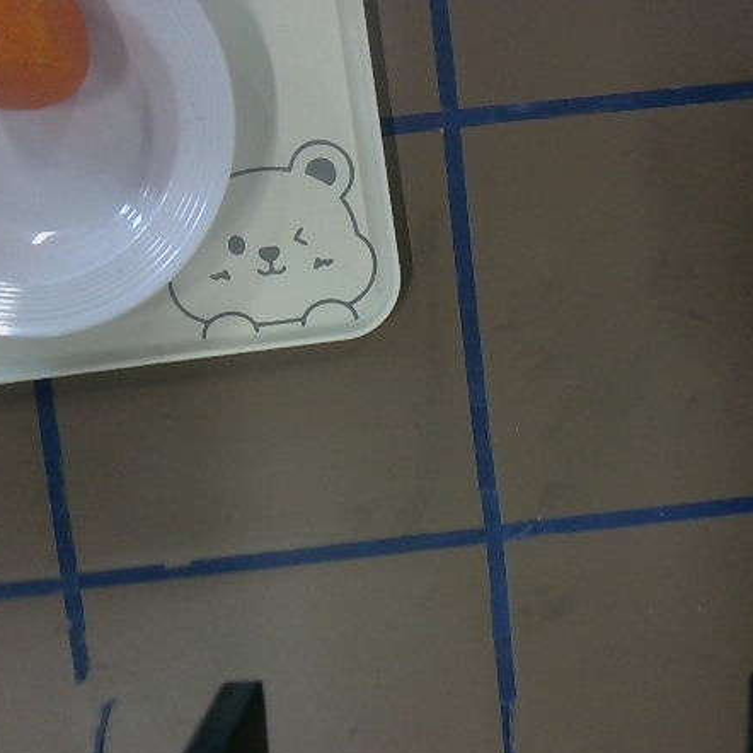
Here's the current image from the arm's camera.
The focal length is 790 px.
Input: What's the move from fingertips to the orange at (17, 55), per gripper axis (inches)? Leave out the unit. Count right and up and forward as positive.
Output: (-8.3, +7.8, +9.0)
